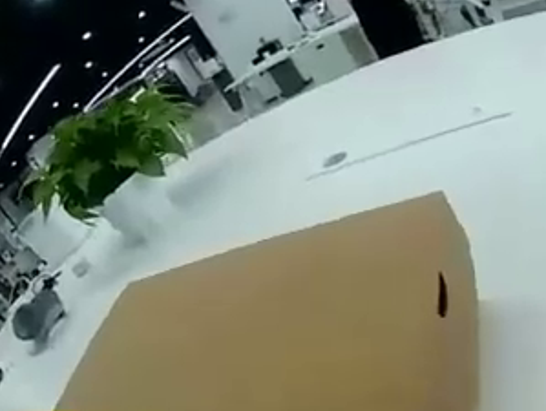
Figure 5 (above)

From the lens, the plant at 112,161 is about 67.3 cm away.
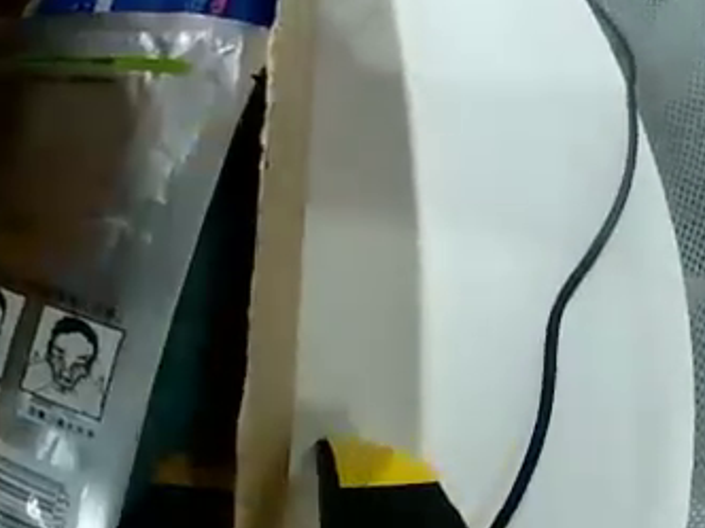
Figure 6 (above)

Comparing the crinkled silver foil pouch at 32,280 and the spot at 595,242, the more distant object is the spot at 595,242.
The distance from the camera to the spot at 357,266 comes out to 14.1 cm.
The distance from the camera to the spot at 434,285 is 13.9 cm.
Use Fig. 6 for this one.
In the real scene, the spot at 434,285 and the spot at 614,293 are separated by 6.8 cm, point to point.
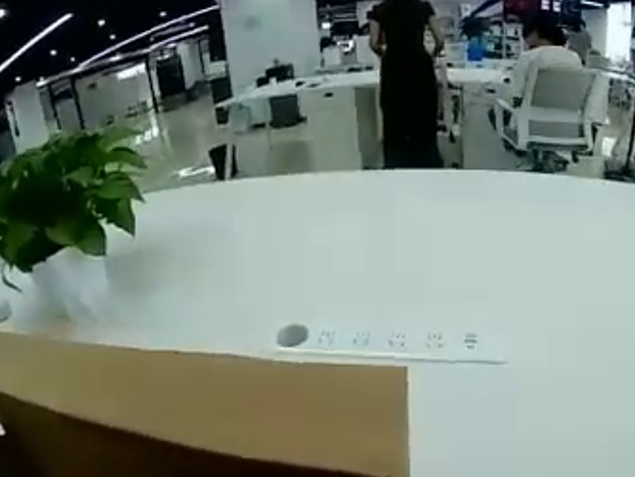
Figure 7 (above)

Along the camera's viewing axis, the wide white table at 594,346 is 36.4 cm out.
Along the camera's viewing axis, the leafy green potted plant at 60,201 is 54.3 cm out.
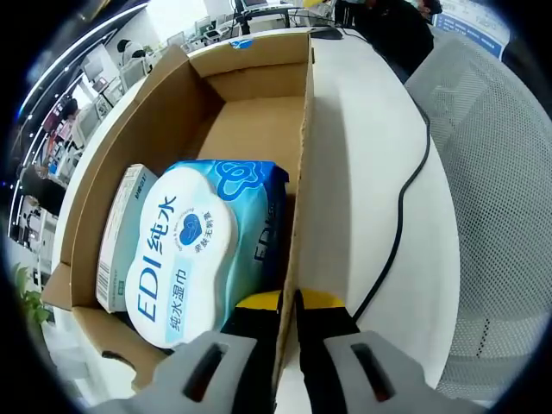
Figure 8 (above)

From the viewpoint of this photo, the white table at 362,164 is 15.1 cm away.
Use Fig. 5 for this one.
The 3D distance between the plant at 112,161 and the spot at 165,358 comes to 55.5 cm.
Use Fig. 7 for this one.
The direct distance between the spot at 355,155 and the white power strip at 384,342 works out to 273.2 cm.
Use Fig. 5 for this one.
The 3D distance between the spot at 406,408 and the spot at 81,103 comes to 715.3 cm.
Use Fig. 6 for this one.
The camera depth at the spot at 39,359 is 7.0 cm.
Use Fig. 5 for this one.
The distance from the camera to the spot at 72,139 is 68.0 cm.
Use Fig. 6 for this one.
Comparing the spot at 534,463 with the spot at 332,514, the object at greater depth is the spot at 534,463.
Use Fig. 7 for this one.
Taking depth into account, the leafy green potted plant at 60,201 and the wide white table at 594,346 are 76.6 cm apart.
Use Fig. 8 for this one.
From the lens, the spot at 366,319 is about 10.4 cm away.
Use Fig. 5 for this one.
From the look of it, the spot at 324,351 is 13.8 cm from the camera.
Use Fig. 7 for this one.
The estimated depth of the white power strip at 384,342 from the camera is 43.8 cm.
